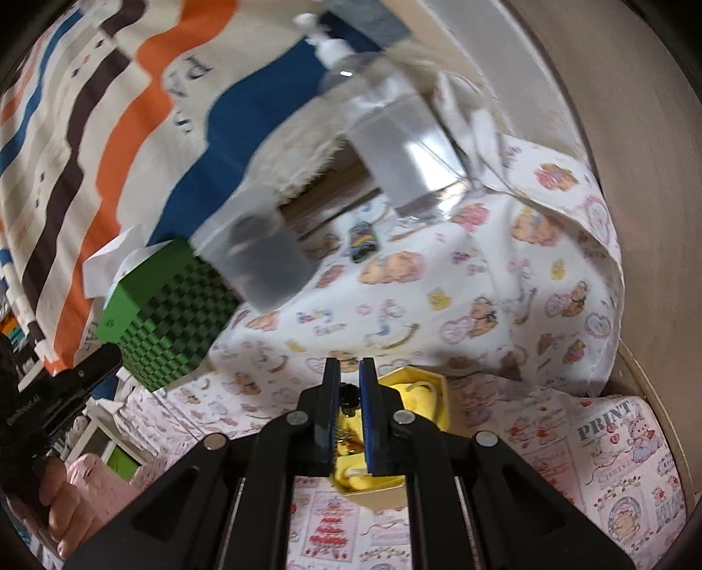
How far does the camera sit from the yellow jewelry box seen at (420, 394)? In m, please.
Maybe 0.210 meters.
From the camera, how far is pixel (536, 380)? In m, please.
0.191 meters, roughly.
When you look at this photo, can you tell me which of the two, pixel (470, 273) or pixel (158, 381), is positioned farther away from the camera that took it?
I'd go with pixel (158, 381).
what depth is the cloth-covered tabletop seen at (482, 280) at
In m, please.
Around 0.183 meters.
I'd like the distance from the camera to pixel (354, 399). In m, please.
Approximately 0.128 meters.
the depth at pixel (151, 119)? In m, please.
Looks like 0.202 meters.
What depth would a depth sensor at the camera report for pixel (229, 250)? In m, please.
Roughly 0.217 meters.
